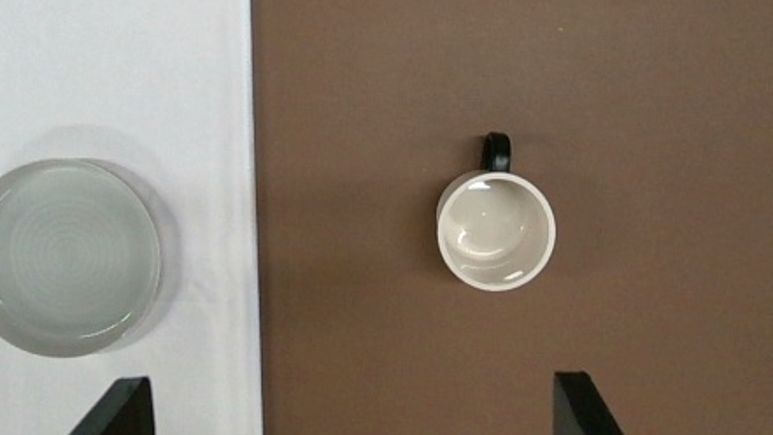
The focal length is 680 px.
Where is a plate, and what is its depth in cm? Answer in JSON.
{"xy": [62, 246], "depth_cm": 62.7}
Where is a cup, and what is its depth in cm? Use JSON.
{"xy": [496, 228], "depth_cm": 62.4}
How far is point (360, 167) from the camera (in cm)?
62.6
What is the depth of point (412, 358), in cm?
63.5
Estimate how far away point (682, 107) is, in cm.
62.1
